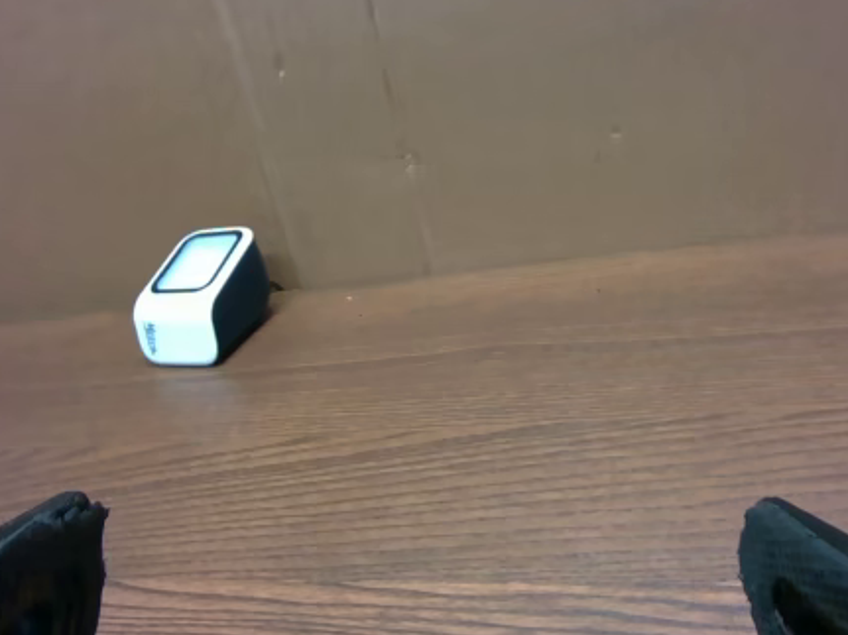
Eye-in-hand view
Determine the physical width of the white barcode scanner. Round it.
Around 11 cm
